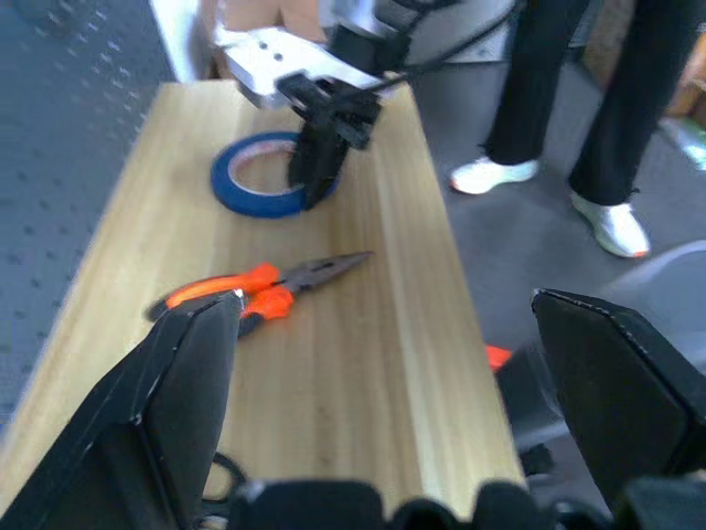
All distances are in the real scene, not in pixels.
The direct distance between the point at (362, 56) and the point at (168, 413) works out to 29.7 cm.
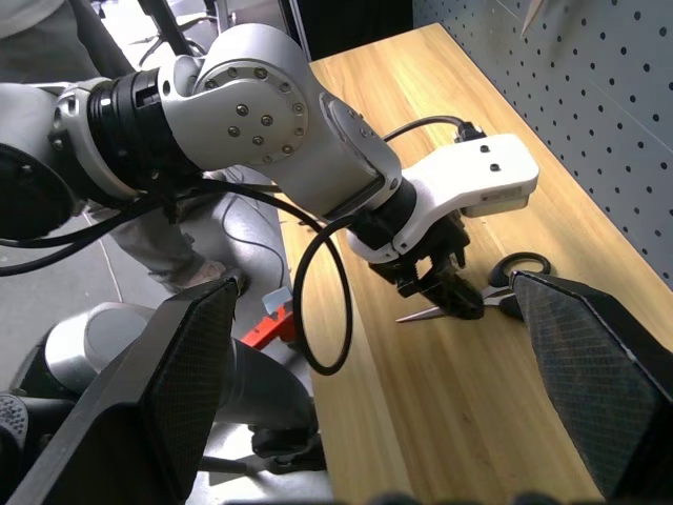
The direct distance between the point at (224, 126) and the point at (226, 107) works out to 1.0 cm.
